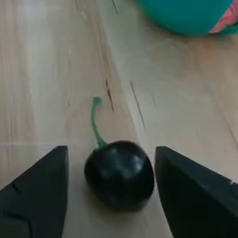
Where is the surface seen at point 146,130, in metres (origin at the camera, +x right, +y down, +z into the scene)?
(0.012, 0.005, 0.132)

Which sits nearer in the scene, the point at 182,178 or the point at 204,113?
the point at 182,178

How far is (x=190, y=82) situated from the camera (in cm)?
15.4

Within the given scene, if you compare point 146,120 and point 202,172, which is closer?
point 202,172

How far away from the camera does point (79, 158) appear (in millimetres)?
119

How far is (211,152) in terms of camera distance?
0.13 metres

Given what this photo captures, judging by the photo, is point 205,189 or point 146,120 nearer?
point 205,189

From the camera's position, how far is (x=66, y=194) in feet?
0.33

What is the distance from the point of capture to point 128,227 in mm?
108

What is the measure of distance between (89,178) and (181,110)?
2.43 inches

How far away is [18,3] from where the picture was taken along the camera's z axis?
0.16 metres

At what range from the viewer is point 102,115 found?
0.13m

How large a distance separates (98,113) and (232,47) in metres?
0.10

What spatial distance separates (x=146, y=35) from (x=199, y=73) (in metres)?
0.04

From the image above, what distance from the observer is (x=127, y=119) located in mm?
133

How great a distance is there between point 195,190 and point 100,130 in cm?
5.8

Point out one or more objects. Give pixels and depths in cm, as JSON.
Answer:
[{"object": "dark cherry", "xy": [119, 175], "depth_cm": 9.9}]

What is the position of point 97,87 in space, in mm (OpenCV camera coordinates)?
(-11, -15, 140)
